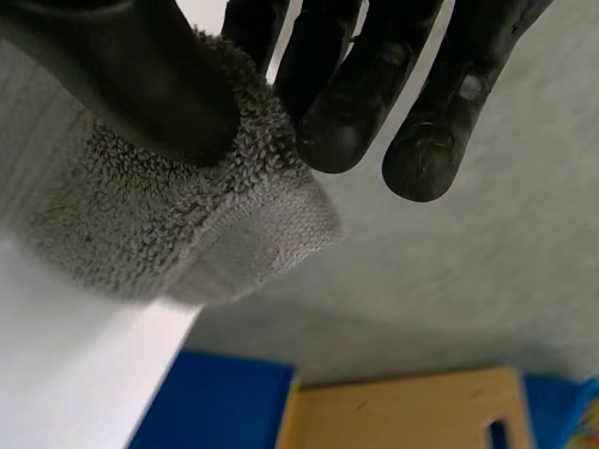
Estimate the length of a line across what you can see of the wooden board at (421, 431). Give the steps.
True span ≈ 43.2 cm
Endpoints: (285, 431), (528, 431)
Span in pixels = 528 − 285 = 243 px
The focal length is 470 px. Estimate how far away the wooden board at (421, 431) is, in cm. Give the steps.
Distance from the camera = focal length × true span / span in pixels = 470 × 43.2 / 243 = 83.6 cm
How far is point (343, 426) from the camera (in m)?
0.888
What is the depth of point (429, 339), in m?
0.847
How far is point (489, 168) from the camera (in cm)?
64.9
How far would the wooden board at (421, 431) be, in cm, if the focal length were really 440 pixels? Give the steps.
Distance from the camera = focal length × true span / span in pixels = 440 × 43.2 / 243 = 78.2 cm
